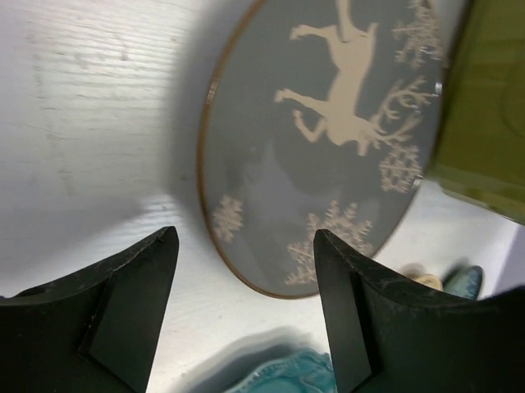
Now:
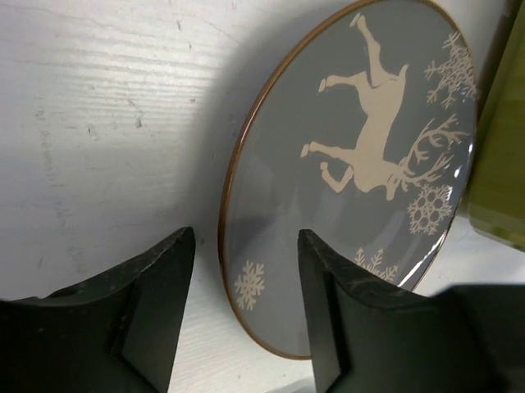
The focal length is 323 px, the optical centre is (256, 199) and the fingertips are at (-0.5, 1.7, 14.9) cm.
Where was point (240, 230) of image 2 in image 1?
[216, 166]
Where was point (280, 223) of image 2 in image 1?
[256, 166]
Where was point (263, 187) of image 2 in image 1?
[238, 128]
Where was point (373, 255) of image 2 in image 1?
[346, 207]
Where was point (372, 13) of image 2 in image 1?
out of view
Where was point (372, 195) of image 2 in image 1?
[344, 148]
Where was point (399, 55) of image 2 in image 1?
[368, 12]
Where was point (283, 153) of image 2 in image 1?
[257, 96]
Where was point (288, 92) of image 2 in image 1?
[261, 35]
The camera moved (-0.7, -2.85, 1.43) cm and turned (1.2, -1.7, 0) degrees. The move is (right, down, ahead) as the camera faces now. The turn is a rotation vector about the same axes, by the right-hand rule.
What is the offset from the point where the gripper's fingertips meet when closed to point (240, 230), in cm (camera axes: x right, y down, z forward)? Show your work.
In image 1: (216, 166)
Lens distortion: small
Corrected for the turn = (216, 166) rotated by (-1.2, 1.7, 0) degrees = (226, 173)
Disparity in y = 173 - 230 = -57 px
Pixels from centre = 173 - 199 = -26 px
Depth = (focal length * move down - pixels from centre * move ahead) / disparity = (323 * (-2.85) - (-26) * 1.43) / (-57) = (-920.55 - (-37.18)) / (-57) = -883.37 / (-57) = 15.5 cm
Right of the camera = (x - centre x) * depth / focal length = (240 - 256) * 15.5 / 323 = -0.8 cm
Down from the camera = (y - centre y) * depth / focal length = (230 - 199) * 15.5 / 323 = 1.5 cm
Offset = (right, down, depth) - fingertips = (-0.8, 1.5, 15.5) - (-0.5, 1.7, 14.9) = (-0.3, -0.2, 0.6) cm
Between the fingers? maybe
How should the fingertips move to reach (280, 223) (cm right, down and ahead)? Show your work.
In image 1: (256, 166)
Lens distortion: small
Corrected for the turn = (256, 166) rotated by (-1.2, 1.7, 0) degrees = (266, 173)
Disparity in y = 173 - 223 = -50 px
Pixels from centre = 173 - 199 = -26 px
Depth = (focal length * move down - pixels from centre * move ahead) / disparity = (323 * (-2.85) - (-26) * 1.43) / (-50) = (-920.55 - (-37.18)) / (-50) = -883.37 / (-50) = 17.7 cm
Right of the camera = (x - centre x) * depth / focal length = (280 - 256) * 17.7 / 323 = 1.3 cm
Down from the camera = (y - centre y) * depth / focal length = (223 - 199) * 17.7 / 323 = 1.3 cm
Offset = (right, down, depth) - fingertips = (1.3, 1.3, 17.7) - (-0.5, 1.7, 14.9) = (1.8, -0.4, 2.8) cm
Between the fingers? no
